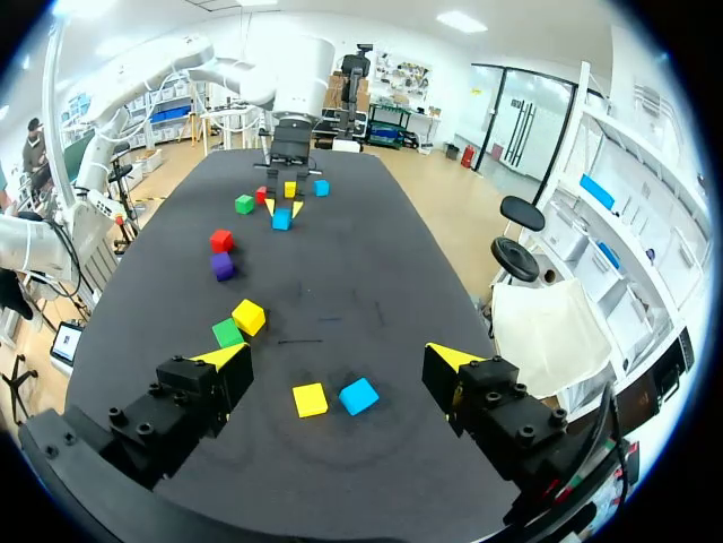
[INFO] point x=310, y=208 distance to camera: 20.8 in
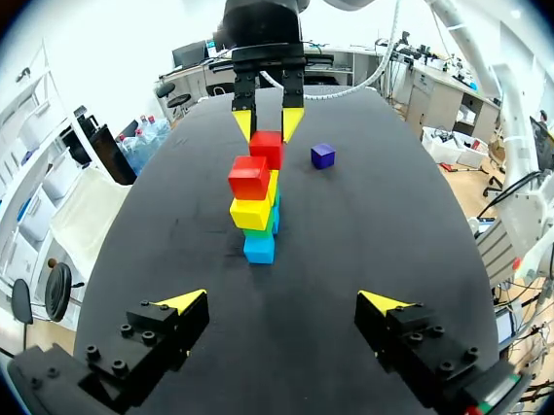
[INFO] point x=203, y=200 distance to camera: 13.1 in
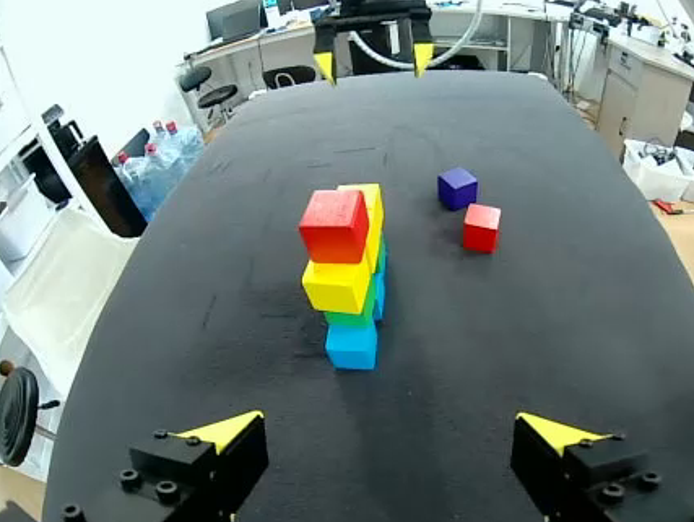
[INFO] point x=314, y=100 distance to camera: 25.3 in
